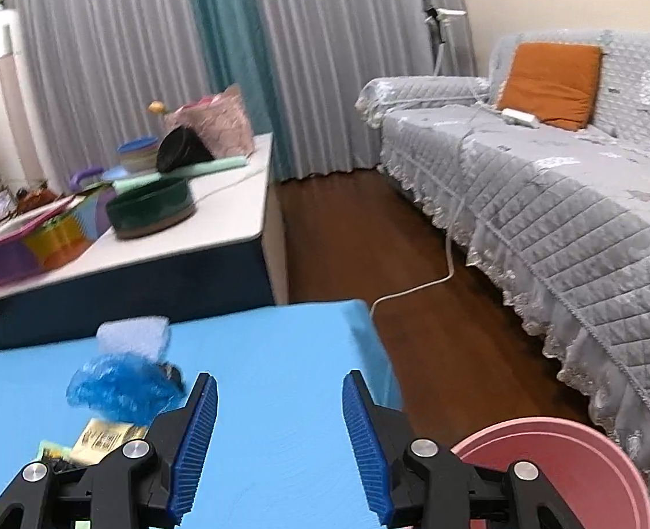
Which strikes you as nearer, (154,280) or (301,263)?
(154,280)

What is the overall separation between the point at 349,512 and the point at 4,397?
474 mm

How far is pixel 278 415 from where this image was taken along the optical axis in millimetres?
291

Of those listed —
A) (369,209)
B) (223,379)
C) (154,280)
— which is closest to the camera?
(223,379)

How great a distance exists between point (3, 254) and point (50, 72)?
2197 millimetres

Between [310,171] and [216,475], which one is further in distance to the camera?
[310,171]

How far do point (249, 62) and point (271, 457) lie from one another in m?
2.11

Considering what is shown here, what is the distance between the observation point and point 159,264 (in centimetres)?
40.2

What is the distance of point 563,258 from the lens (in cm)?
54.6

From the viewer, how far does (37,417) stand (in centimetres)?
28.7

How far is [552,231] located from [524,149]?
0.23 m

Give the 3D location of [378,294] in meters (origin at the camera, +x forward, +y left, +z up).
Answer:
(1.024, -0.156, -0.085)

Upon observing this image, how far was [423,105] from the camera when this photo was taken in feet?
5.22

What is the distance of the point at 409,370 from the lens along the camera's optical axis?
746 millimetres

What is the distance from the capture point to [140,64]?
1.74 meters

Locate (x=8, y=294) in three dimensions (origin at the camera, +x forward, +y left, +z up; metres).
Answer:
(0.385, 0.486, -0.034)

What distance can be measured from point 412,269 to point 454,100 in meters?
1.06

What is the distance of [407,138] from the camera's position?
1304 millimetres

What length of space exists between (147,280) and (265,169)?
1.370 feet

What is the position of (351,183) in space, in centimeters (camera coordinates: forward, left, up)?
(204.2, -16.3, 47.3)

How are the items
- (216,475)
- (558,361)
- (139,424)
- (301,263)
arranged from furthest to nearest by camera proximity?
(301,263)
(558,361)
(139,424)
(216,475)

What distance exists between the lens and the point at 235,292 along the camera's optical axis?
1.419ft

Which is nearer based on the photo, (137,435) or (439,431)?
(137,435)
